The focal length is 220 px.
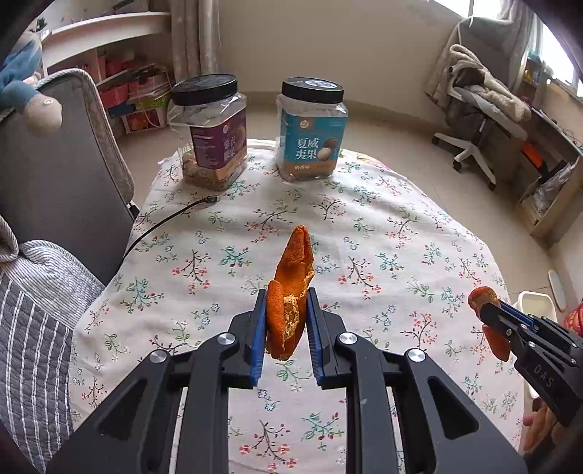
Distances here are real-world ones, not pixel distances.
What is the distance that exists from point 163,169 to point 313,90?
304 mm

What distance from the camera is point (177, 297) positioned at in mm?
233

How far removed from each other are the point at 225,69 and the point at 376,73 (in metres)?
0.986

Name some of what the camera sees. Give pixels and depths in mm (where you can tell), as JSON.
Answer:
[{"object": "grey chair", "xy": [54, 164]}, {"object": "office chair", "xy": [480, 109]}, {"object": "floral tablecloth", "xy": [383, 233], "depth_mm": 311}, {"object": "black cable", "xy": [164, 222]}]

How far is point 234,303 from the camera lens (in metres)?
0.234

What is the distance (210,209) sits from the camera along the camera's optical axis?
307 mm

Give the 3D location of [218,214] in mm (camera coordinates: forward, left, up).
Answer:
(301, 96, 37)

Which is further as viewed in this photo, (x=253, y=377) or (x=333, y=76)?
(x=333, y=76)

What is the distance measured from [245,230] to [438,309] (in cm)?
28.0

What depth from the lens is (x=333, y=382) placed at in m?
0.063

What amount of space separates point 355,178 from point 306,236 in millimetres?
299

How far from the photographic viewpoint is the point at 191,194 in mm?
333

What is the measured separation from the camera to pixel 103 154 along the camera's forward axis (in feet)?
0.796

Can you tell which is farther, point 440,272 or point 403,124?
point 403,124

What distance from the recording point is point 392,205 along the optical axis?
338 mm

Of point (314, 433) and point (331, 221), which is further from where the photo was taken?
point (331, 221)

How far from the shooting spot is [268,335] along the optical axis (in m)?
0.097

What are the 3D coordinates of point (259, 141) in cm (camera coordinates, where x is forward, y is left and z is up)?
(42.4, 5.6, 20.3)
